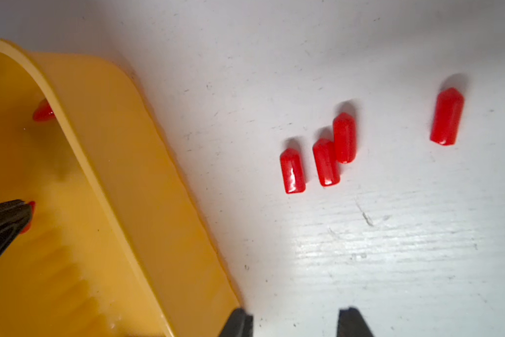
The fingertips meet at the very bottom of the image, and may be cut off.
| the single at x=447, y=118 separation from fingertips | 0.11 m |
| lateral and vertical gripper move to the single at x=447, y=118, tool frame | 0.07 m to the right; 0.03 m up |
